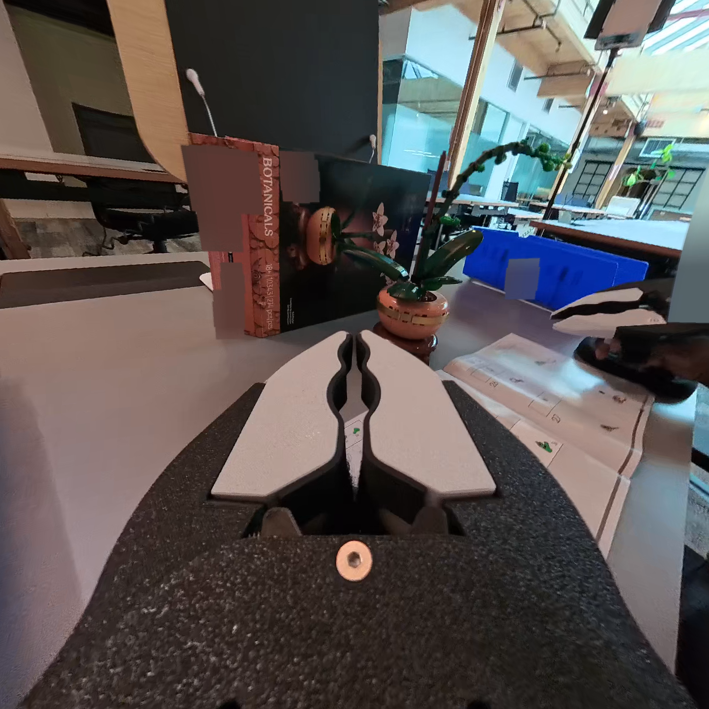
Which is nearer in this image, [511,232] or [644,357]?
[644,357]

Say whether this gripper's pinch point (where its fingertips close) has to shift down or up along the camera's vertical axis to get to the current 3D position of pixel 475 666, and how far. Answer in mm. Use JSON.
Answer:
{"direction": "down", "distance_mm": 50}

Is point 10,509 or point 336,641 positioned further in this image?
point 10,509

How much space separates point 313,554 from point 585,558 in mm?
48

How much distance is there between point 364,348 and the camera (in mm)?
114

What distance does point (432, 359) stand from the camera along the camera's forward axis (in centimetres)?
35.7

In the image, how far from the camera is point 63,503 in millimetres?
167

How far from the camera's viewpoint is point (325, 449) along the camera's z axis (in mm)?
74

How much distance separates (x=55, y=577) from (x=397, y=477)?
182mm

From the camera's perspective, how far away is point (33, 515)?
159mm

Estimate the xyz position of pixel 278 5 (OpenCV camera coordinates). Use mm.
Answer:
(-87, -402, 343)

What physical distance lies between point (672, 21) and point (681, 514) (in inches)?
281.23

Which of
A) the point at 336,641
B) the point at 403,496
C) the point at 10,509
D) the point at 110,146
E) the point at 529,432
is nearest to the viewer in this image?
the point at 336,641

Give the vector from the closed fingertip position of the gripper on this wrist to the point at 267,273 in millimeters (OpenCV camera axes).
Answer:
(-92, -77, 171)

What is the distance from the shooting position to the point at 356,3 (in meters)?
0.40

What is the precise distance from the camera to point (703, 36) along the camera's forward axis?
157.53 inches

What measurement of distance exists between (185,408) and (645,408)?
1.520ft

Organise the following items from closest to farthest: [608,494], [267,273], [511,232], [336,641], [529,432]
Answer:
[336,641] → [608,494] → [529,432] → [267,273] → [511,232]

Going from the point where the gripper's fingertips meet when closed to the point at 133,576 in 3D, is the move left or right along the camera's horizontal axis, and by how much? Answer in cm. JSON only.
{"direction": "left", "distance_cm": 3.8}

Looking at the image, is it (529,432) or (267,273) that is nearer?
(529,432)

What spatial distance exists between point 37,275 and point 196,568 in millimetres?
572

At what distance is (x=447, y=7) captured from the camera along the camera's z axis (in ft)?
14.62

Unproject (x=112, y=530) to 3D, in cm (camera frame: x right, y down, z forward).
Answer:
(-12.9, 9.4, 15.9)

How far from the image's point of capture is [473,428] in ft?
0.26

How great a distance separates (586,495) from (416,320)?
7.66 inches

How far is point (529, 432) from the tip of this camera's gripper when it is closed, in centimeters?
21.3

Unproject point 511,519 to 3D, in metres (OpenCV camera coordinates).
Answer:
(0.031, 0.033, 0.059)
